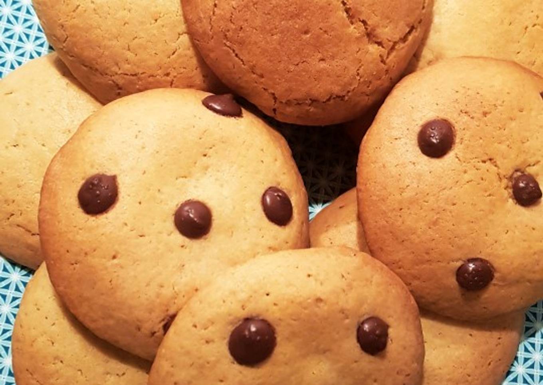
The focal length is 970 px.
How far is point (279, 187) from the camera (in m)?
0.265
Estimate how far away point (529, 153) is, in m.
0.261
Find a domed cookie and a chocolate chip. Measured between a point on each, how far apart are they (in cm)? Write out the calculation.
Domed cookie: pixel (296, 326), depth ≈ 24.1 cm
Chocolate chip: pixel (252, 341), depth ≈ 23.6 cm
Difference across the image ≈ 1.1 cm
Depth difference = 24.1 - 23.6 = 0.5 cm
Distance = √(difference across the image² + depth difference²) = √(1.1² + 0.5²) = 1.2 cm
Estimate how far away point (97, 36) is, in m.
0.272
